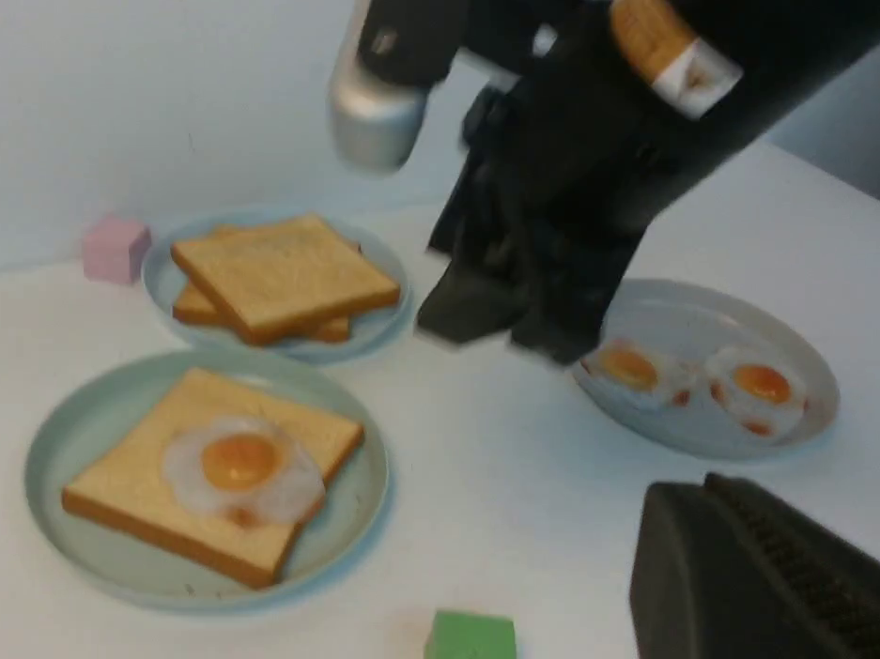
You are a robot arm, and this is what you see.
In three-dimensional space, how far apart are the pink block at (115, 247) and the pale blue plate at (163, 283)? 4.1 cm
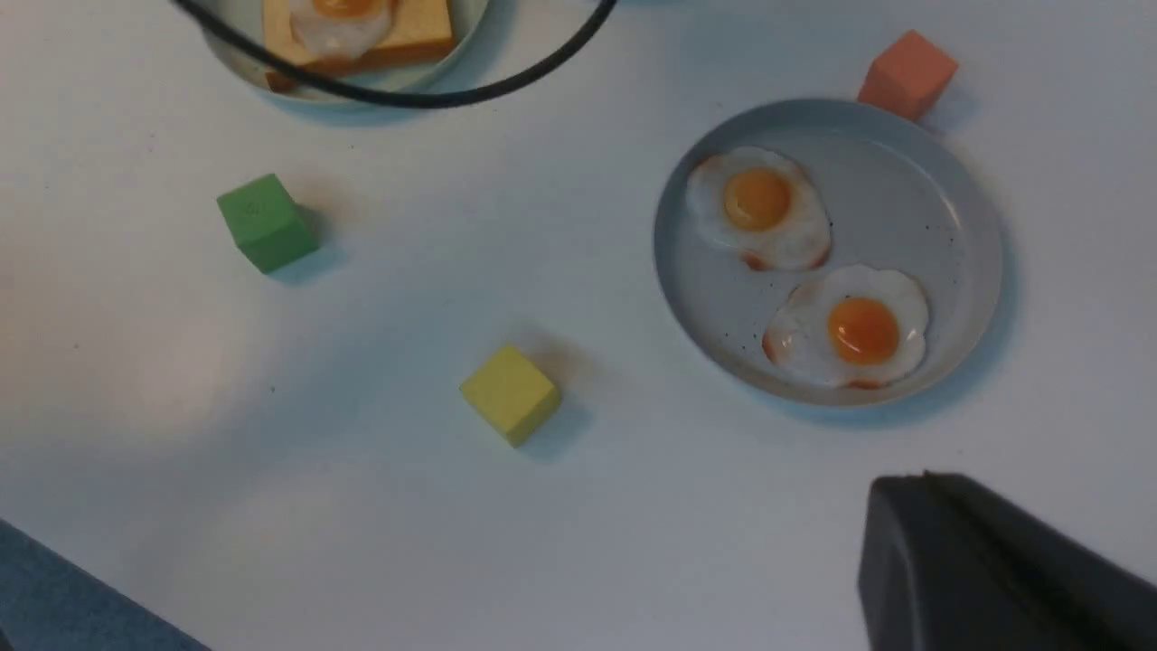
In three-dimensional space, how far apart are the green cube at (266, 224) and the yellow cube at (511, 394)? 16.0 cm
